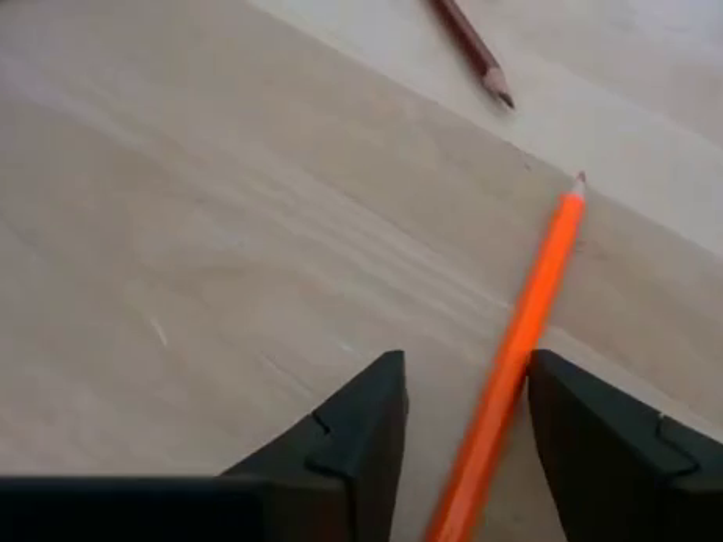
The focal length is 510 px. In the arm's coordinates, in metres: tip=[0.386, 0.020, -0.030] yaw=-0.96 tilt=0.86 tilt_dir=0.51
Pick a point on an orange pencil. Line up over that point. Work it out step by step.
Orange pencil: at (515, 339)
Going straight down, the gripper lands at: (465, 372)
Error right in the image ≈ 0.007 m
Error up in the image ≈ 0.001 m
Image right, in the arm's axes = (cos(yaw), sin(yaw)) = (cos(-0.96), sin(-0.96)) = (0.574, -0.819)
Image up, in the arm's axes = (-sin(yaw), cos(yaw)) = (0.819, 0.574)
Move = error right × image right + error up × image up = 0.007 × (0.574, -0.819) + 0.001 × (0.819, 0.574) = (0.005, -0.005) m
Target = tip + move = (0.386, 0.020) + (0.005, -0.005) = (0.391, 0.015) m
Length of the move = √(0.005² + (-0.005)²) = 0.007 m
Lined up before moving (within 0.02 m)? 0.007 < 0.02, so yes
